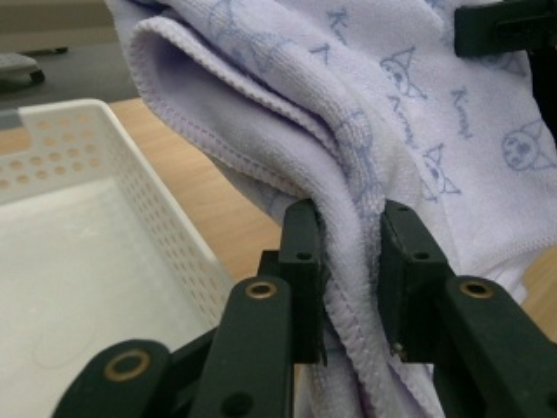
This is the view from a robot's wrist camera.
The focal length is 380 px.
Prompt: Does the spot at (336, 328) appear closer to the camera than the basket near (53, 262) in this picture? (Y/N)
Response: Y

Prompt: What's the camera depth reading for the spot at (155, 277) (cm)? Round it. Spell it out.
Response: Thirty-two centimetres

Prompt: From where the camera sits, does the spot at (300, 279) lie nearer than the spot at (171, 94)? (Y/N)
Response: Y

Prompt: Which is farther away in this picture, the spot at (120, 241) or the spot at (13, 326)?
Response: The spot at (120, 241)

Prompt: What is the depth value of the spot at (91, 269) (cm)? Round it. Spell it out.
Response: Thirty-two centimetres

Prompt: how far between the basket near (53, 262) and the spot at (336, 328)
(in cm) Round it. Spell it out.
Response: Thirty centimetres

